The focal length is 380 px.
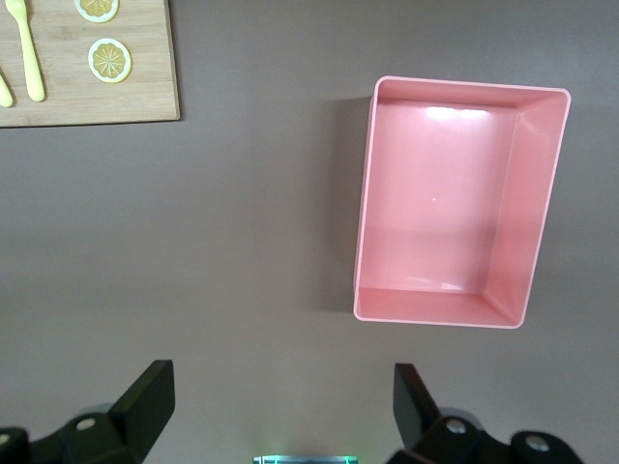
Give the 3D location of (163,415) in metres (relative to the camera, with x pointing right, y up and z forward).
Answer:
(-0.056, -0.069, 0.141)

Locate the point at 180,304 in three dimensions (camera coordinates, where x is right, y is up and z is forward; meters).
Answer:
(-0.221, -0.120, 0.626)

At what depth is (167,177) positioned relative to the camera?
578mm

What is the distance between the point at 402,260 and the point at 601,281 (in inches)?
13.07

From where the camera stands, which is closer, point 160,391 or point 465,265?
point 160,391

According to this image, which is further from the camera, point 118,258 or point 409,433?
point 118,258

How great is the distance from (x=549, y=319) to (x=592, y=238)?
150 millimetres

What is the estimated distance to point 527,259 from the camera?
0.52 metres

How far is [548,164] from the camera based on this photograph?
48.5 centimetres

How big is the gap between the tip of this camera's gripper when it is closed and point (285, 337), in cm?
49.1

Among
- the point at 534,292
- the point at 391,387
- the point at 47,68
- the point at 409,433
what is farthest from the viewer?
the point at 391,387

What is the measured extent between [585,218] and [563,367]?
0.27 meters

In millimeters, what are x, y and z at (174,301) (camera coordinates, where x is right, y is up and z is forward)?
(-230, -113, 624)

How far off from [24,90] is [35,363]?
45.8 cm

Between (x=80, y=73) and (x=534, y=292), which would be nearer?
(x=80, y=73)

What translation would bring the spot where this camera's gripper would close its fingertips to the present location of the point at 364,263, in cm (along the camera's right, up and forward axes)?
(9.5, 1.1, 44.5)

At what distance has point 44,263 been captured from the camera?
0.61 m

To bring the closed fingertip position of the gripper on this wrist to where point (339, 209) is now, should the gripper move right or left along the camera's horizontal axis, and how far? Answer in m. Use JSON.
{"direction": "right", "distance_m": 0.055}

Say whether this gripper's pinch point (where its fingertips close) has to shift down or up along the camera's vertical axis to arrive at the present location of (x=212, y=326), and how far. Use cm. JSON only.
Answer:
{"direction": "down", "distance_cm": 9.8}

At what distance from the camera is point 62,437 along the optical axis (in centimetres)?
10.0

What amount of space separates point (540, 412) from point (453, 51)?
0.64 metres

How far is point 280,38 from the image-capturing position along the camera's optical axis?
53.1 centimetres

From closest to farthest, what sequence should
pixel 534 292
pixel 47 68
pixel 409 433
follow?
pixel 409 433 → pixel 47 68 → pixel 534 292

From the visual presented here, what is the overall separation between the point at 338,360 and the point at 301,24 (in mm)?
533

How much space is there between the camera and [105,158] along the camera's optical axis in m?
0.57

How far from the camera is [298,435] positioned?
26.96 inches

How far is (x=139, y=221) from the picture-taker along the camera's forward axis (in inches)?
23.38
